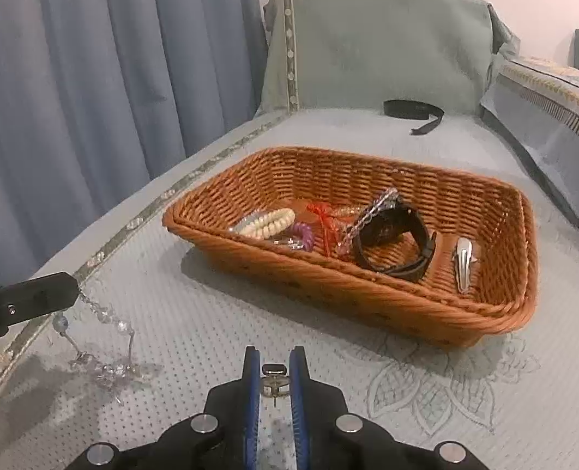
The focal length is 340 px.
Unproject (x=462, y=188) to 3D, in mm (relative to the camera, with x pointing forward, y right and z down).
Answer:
(293, 167, -49)

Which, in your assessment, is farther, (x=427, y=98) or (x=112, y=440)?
(x=427, y=98)

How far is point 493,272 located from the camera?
22.9 cm

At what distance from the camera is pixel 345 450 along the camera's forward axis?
69 millimetres

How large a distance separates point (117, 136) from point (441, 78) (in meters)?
0.941

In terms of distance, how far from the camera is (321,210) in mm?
308

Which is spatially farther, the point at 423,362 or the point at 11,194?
the point at 11,194

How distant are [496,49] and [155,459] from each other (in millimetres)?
1283

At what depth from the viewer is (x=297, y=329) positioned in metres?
0.236

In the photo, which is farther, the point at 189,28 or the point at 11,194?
the point at 189,28

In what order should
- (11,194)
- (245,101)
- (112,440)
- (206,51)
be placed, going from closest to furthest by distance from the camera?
(112,440), (11,194), (206,51), (245,101)

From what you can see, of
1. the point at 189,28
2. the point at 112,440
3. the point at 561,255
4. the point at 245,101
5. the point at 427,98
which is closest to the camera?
the point at 112,440

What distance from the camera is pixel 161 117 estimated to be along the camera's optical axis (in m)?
0.735

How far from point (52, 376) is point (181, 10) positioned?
0.858m

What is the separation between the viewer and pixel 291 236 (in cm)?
29.9

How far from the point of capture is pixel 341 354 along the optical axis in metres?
0.213

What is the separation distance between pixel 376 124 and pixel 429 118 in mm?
240

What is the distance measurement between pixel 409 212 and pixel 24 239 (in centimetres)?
57.4

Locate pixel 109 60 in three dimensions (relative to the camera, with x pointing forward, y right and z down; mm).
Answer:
(550, -357, -372)

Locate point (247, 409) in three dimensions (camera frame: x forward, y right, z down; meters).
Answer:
(0.081, -0.011, 0.047)

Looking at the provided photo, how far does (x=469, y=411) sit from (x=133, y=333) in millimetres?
254

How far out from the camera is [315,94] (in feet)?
3.513

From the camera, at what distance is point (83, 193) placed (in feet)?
1.768
